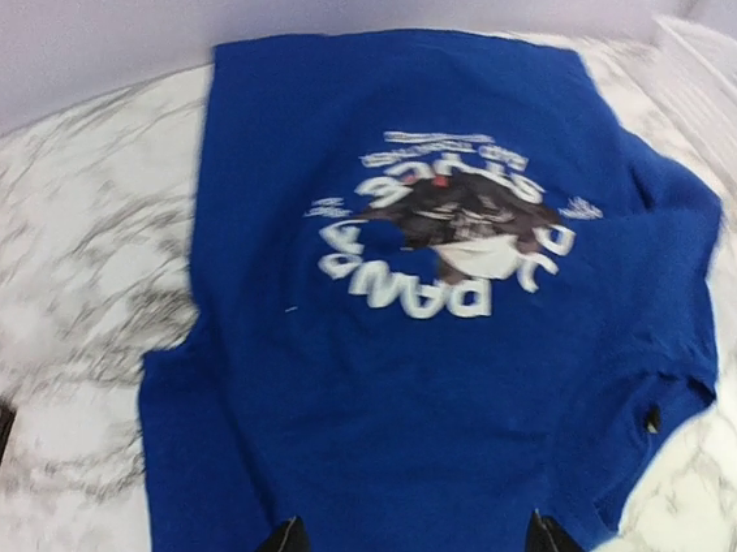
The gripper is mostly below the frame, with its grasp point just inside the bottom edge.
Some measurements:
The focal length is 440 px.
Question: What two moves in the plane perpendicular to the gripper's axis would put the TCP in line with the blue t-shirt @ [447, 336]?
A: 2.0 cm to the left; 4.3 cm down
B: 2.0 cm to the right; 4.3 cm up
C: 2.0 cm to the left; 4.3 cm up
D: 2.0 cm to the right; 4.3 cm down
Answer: D

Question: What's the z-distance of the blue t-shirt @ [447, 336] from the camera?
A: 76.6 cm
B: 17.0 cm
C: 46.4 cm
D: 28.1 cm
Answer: D

